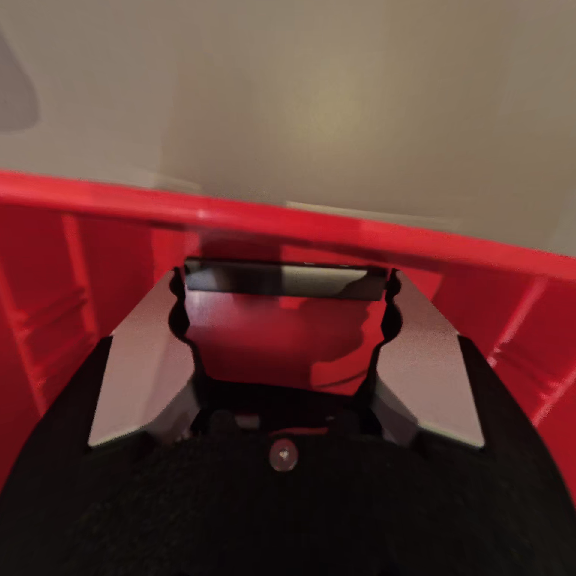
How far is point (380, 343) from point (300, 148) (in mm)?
108

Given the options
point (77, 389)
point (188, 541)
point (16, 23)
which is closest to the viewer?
point (188, 541)

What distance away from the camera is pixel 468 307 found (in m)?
0.133

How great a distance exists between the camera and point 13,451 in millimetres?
89

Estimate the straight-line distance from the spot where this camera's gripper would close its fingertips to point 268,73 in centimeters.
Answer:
9.5

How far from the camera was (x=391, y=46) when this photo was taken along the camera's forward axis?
0.112m

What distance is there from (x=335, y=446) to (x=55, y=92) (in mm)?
192

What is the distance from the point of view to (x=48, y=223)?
8.7cm

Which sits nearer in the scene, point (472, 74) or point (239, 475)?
point (239, 475)

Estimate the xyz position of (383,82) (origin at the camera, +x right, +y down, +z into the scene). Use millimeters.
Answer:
(47, -100, 118)

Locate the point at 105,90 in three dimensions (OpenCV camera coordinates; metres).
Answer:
(-0.090, -0.097, 0.119)

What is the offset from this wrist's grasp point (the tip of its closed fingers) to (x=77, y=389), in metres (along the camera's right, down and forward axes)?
(-0.057, 0.043, -0.086)

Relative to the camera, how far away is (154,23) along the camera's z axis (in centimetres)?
10.9

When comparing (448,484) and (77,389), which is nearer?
(448,484)

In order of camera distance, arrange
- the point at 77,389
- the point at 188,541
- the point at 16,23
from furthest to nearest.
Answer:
1. the point at 16,23
2. the point at 77,389
3. the point at 188,541

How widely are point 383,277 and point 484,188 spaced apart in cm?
7.3

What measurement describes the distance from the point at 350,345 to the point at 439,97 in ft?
0.494

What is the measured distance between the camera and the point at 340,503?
0.043 meters

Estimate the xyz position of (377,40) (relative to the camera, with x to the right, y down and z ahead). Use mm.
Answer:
(41, -114, 111)

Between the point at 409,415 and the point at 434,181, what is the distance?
0.129 metres

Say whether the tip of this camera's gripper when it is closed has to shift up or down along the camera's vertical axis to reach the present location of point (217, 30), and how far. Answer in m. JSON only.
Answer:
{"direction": "up", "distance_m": 0.102}

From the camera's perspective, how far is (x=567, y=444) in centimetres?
8.9

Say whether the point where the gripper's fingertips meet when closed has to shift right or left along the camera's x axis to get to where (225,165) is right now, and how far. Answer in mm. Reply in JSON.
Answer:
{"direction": "left", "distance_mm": 33}

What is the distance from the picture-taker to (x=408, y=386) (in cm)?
6.7

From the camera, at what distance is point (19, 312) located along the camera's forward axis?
3.22 inches

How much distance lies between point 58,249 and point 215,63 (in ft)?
0.355

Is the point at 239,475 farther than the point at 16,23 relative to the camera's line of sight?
No
